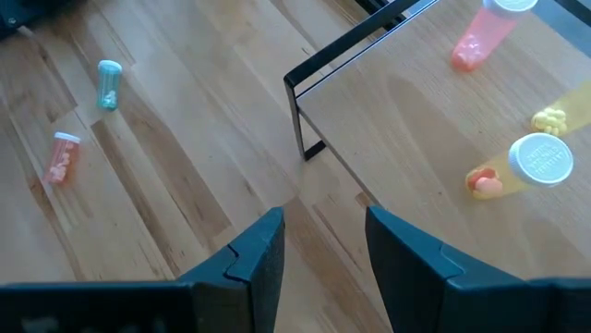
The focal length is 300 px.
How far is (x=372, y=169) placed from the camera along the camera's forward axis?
214mm

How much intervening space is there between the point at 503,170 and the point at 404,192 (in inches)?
2.36

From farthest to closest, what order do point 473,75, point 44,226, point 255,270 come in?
point 44,226 → point 473,75 → point 255,270

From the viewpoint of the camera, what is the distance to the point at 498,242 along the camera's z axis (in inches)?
7.66

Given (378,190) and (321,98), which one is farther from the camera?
(321,98)

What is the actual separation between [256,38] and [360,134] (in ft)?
0.94

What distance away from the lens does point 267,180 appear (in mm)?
373

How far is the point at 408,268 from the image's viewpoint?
7.5cm

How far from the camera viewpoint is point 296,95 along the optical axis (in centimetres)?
23.5

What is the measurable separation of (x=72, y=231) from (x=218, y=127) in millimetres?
223

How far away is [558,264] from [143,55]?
0.52 meters

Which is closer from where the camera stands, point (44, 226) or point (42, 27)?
point (44, 226)

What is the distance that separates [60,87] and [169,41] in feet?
0.56

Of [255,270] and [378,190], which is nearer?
[255,270]

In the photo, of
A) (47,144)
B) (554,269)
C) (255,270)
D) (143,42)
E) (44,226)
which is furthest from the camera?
(143,42)

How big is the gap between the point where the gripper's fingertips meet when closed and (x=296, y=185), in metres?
0.26

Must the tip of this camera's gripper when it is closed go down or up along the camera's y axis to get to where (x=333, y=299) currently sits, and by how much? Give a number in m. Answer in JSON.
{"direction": "down", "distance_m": 0.128}

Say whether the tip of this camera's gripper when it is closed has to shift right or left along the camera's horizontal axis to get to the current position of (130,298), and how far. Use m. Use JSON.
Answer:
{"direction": "left", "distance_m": 0.030}

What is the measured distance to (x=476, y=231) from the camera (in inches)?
7.76

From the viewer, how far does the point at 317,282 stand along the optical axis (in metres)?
0.34

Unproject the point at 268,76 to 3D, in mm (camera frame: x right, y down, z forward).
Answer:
(-46, -126, 414)

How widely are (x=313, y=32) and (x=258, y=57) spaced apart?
0.09 metres

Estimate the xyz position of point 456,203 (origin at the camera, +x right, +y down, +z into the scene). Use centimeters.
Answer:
(10.6, 2.5, 20.3)

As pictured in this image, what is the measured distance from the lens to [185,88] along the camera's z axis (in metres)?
0.42

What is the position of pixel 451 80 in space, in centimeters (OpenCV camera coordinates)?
(11.8, -6.9, 23.4)

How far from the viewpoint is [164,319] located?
0.04 metres

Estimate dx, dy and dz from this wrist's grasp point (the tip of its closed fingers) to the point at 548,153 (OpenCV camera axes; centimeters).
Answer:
(11.3, -2.6, 3.9)
